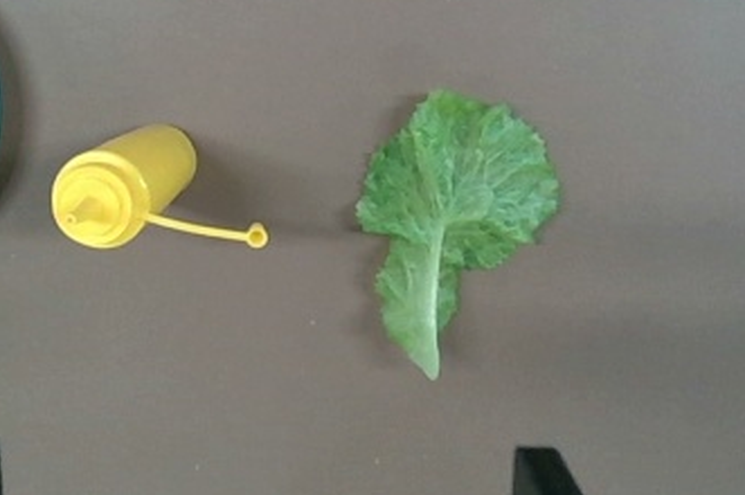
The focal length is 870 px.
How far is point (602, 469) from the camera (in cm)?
58.0
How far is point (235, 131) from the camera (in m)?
0.554
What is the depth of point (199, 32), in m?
0.545
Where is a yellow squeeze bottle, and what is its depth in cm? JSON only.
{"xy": [120, 185], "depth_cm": 40.7}
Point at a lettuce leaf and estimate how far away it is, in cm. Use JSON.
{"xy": [460, 185], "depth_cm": 53.5}
